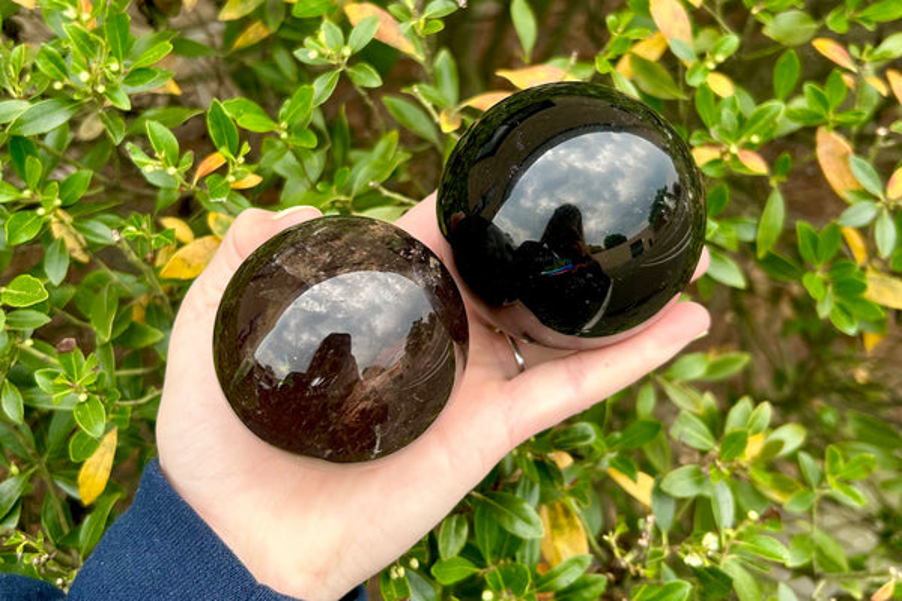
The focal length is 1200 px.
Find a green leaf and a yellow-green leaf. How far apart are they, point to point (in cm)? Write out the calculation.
Green leaf: at (513, 514), depth ≈ 37.9 cm
Yellow-green leaf: at (96, 469), depth ≈ 37.6 cm
Difference in the image plane ≈ 13.2 cm
Depth difference = 37.9 - 37.6 = 0.3 cm
Total distance = sqrt(difference in the image plane^2 + depth difference^2) = sqrt(13.2^2 + 0.3^2) = 13.2 cm
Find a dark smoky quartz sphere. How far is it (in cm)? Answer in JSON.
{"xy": [573, 215], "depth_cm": 32.3}
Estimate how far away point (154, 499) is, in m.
0.359
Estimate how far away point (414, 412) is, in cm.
32.5
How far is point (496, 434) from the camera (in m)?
0.366
